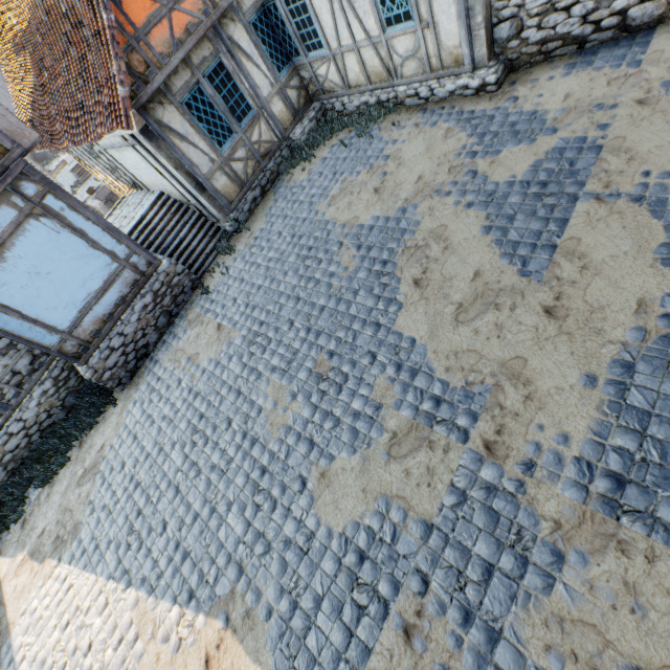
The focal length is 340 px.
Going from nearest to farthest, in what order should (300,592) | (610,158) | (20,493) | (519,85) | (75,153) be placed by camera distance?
(300,592), (610,158), (519,85), (20,493), (75,153)

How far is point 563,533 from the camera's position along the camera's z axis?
11.3 feet

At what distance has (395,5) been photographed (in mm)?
6734

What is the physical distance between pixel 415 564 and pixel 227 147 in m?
9.47

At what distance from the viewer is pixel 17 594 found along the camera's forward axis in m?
6.71

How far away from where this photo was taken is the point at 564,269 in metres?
4.66

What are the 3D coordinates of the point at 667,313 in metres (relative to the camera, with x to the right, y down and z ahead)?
(3.86, -0.25, 3.89)

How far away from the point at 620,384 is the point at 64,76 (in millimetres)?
11606

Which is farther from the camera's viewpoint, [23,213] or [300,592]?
[23,213]

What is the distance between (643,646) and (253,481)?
185 inches

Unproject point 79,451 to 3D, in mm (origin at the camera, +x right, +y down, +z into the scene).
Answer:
(-6086, 2775, 7965)

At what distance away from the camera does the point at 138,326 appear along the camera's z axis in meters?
8.06

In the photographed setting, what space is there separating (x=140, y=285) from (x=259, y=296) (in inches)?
119

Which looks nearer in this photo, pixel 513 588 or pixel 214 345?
pixel 513 588

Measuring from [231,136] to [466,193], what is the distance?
6051mm

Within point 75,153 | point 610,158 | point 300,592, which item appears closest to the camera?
point 300,592

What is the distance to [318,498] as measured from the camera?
4777 mm

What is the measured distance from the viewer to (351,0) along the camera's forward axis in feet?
23.2

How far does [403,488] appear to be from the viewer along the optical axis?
433cm

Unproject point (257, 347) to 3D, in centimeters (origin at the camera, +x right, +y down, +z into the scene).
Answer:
(-158, 24, 680)

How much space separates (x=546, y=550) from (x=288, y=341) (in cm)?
479

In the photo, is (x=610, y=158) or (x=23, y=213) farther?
(x=23, y=213)

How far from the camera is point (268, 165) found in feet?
30.8
